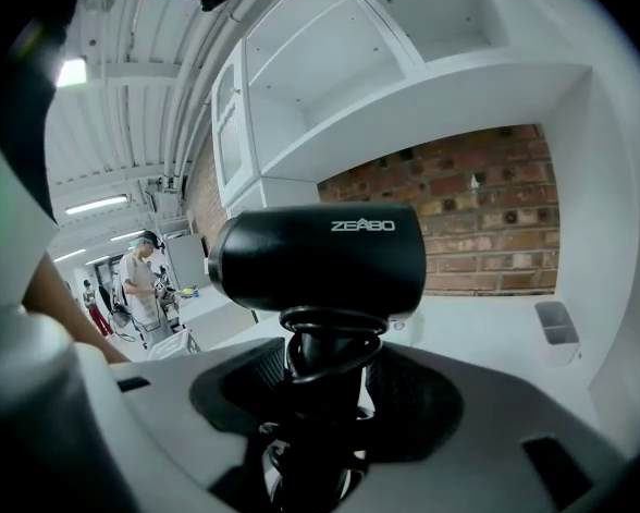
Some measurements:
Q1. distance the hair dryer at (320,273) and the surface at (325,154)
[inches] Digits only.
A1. 14.9

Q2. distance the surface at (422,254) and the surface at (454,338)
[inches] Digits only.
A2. 16.6

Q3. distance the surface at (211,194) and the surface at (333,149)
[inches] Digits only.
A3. 73.6

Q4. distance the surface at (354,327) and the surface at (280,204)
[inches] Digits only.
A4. 17.2

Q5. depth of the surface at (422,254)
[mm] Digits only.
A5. 77

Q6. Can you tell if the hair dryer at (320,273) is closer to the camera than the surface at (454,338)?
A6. Yes.

